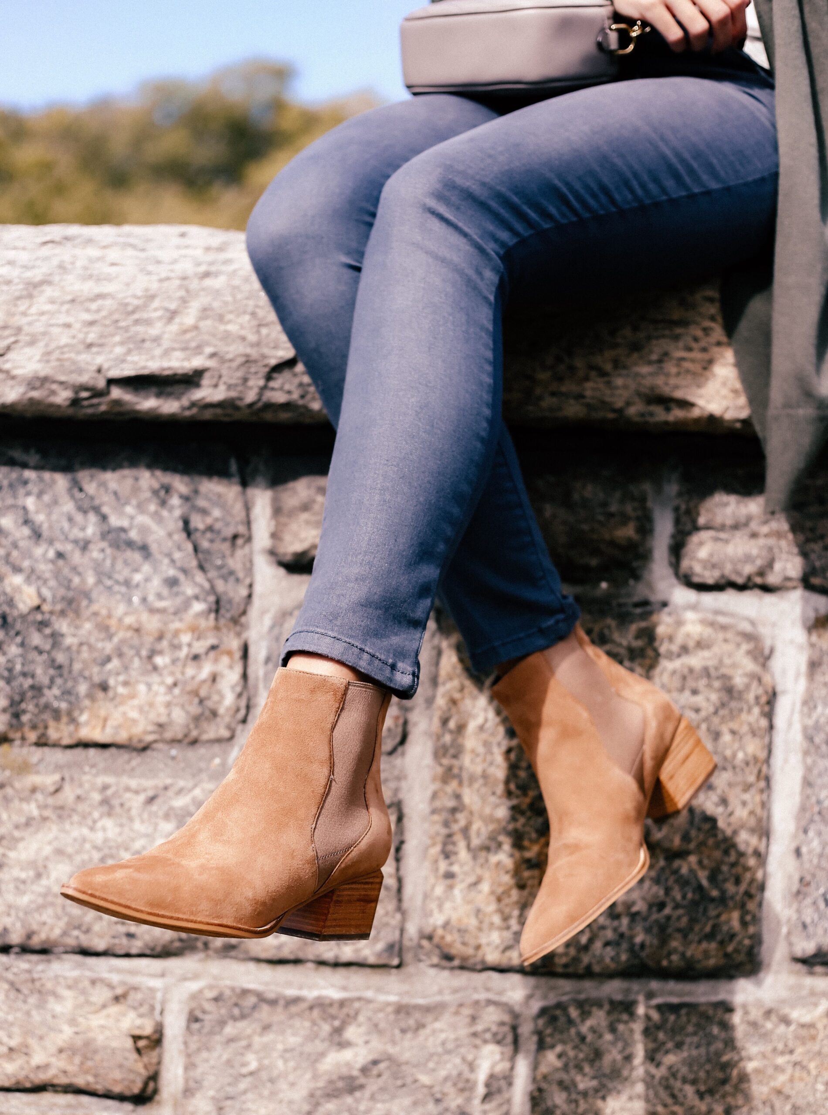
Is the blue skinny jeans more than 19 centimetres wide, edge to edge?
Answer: yes
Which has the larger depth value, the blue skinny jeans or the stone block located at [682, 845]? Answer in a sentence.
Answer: The stone block is more distant.
